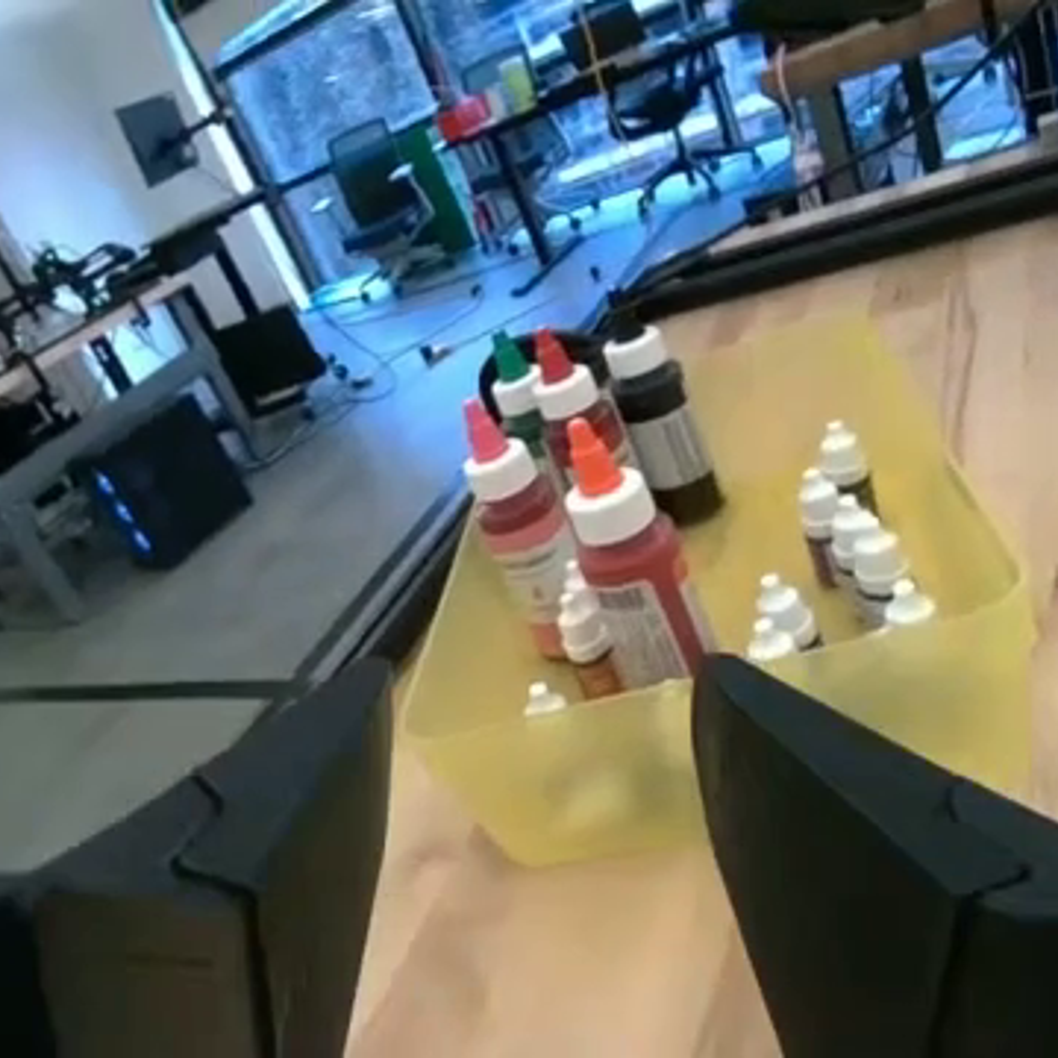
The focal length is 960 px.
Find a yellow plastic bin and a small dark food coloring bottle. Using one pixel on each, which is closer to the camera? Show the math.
Yellow plastic bin: pixel (577, 780), depth ≈ 29.0 cm
Small dark food coloring bottle: pixel (648, 377), depth ≈ 43.7 cm
Compare the depths: 29.0 < 43.7
Closer: yellow plastic bin
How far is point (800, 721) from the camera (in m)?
0.09
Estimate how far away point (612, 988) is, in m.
0.27
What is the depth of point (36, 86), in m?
4.60
